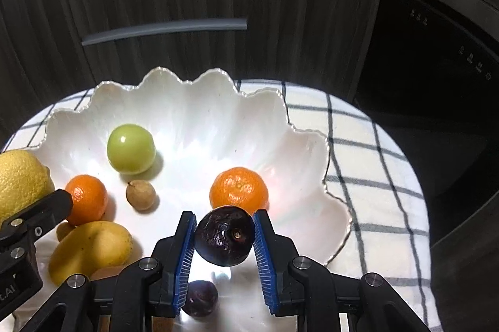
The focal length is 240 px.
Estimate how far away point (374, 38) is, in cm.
58.6
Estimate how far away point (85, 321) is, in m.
0.047
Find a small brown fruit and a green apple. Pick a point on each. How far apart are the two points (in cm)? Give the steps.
Small brown fruit: pixel (141, 196), depth ≈ 19.6 cm
Green apple: pixel (131, 149), depth ≈ 20.3 cm
Difference across the image ≈ 4.1 cm
Depth difference = 20.3 - 19.6 = 0.7 cm
Distance = sqrt(difference across the image^2 + depth difference^2) = sqrt(4.1^2 + 0.7^2) = 4.2 cm
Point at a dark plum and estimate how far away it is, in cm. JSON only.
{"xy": [225, 236], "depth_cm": 10.4}
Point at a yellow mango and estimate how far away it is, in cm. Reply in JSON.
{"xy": [91, 250], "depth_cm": 14.8}
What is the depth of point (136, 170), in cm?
21.3
